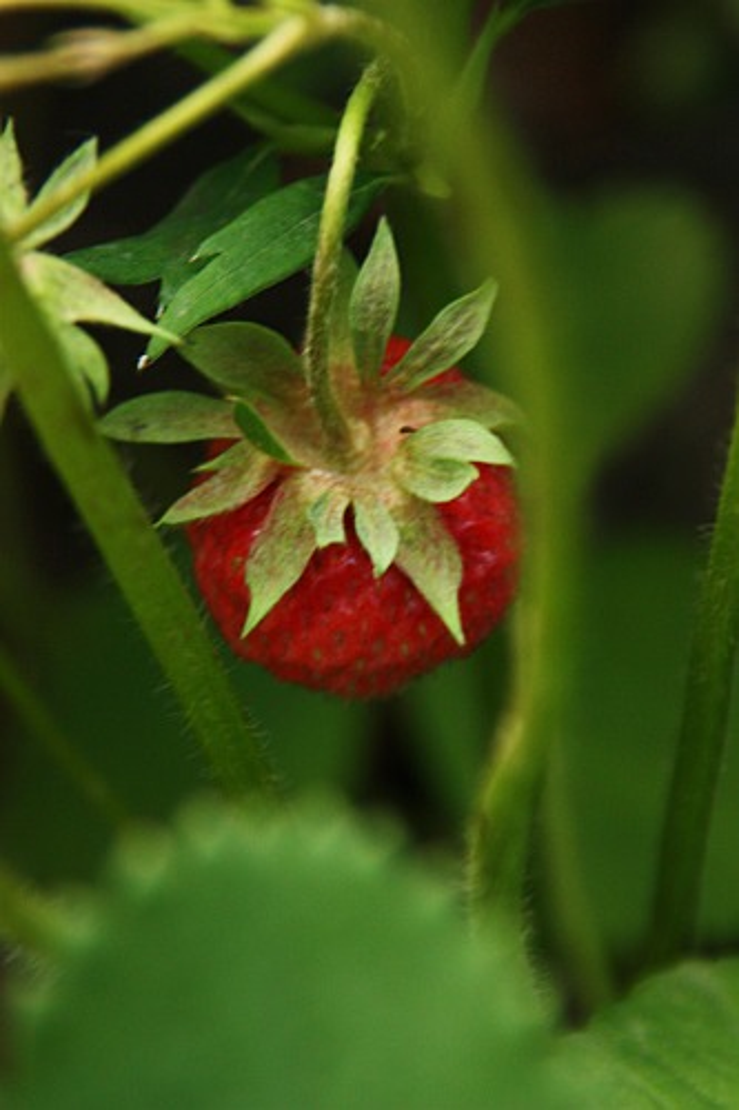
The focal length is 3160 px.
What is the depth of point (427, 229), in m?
0.275
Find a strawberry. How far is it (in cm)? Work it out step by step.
Pixel: (351, 498)
Opposite edges: (382, 223), (382, 693)
Apparent span = 693 − 223 = 470 px
Actual span ≈ 3.6 cm
Depth = focal length × actual span / apparent span = 3160 × 3.6 / 470 = 24.2 cm
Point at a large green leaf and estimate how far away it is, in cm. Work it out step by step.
Pixel: (258, 251)
Opposite edges: (149, 345), (380, 178)
Apparent span = √((380 − 149)² + (345 − 178)²) = 285 px
Actual span ≈ 2.2 cm
Depth = focal length × actual span / apparent span = 3160 × 2.2 / 285 = 24.4 cm
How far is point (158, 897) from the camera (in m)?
0.178
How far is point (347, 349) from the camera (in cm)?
24.4
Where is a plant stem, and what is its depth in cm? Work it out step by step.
Pixel: (331, 258)
Opposite edges: (331, 449), (376, 63)
Apparent span = √((376 − 331)² + (449 − 63)²) = 389 px
Actual span ≈ 2.8 cm
Depth = focal length × actual span / apparent span = 3160 × 2.8 / 389 = 22.7 cm
